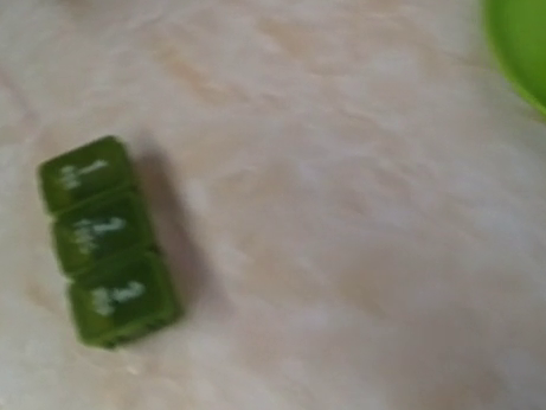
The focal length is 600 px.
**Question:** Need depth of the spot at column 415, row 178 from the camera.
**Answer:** ~27.2 cm.

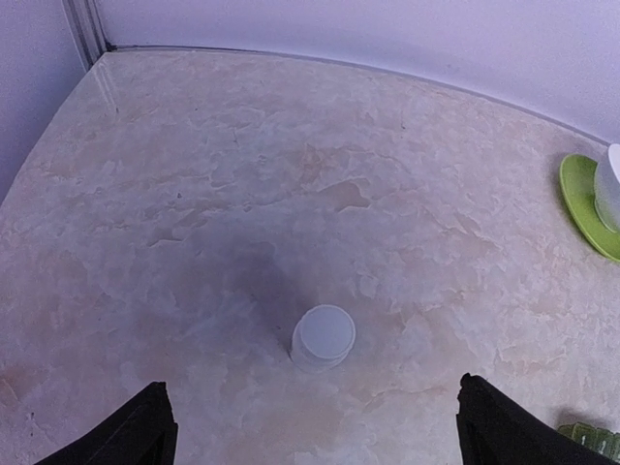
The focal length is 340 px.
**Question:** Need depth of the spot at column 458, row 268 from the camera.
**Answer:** ~25.9 cm.

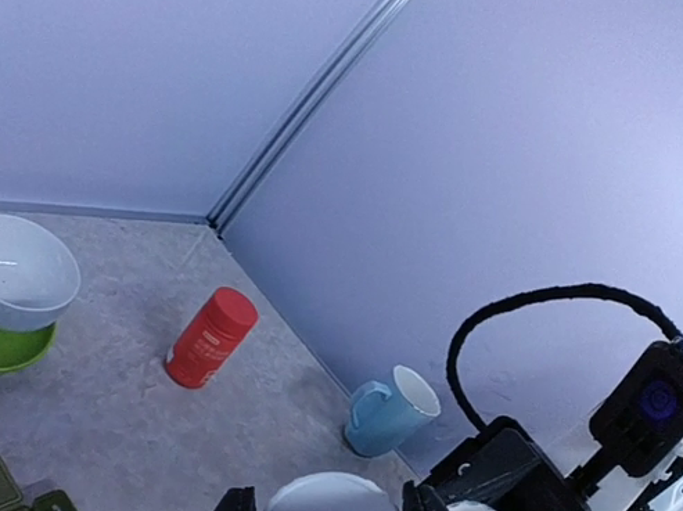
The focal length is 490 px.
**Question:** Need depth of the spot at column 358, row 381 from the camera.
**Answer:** ~78.0 cm.

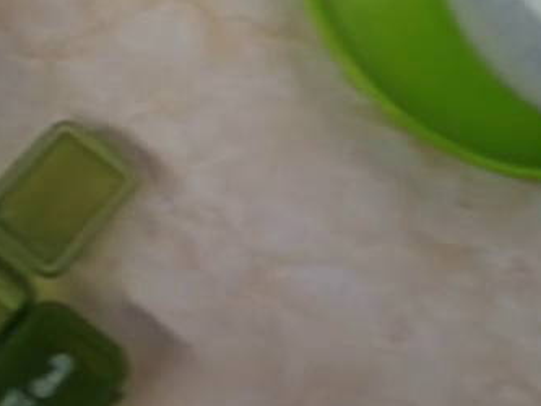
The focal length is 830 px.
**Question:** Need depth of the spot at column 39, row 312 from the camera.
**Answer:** ~19.4 cm.

